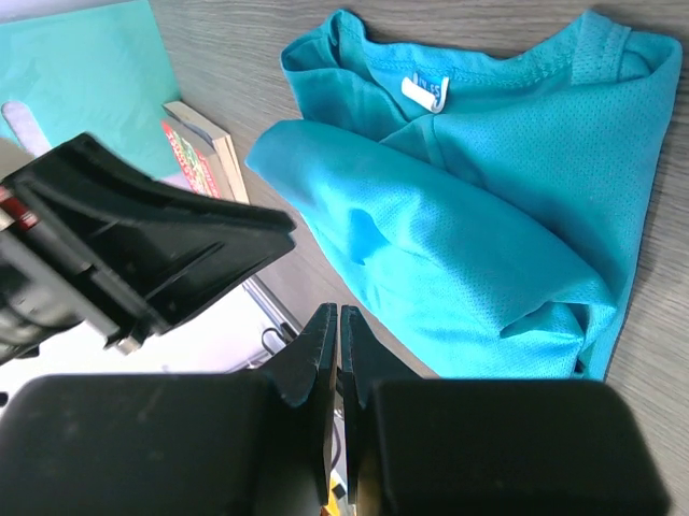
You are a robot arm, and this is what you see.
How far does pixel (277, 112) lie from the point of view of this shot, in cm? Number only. 37.2
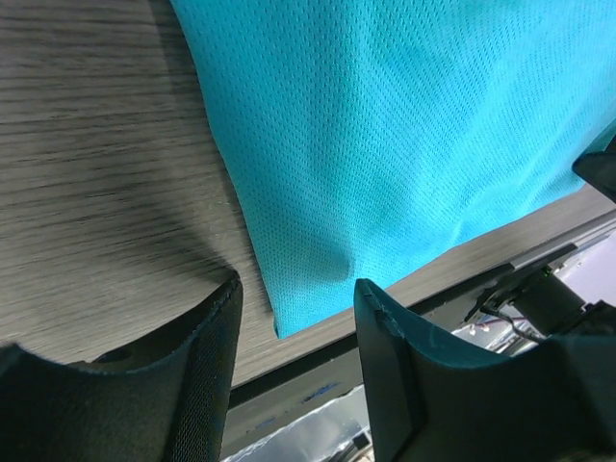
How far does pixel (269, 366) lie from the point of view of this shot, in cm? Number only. 23.5
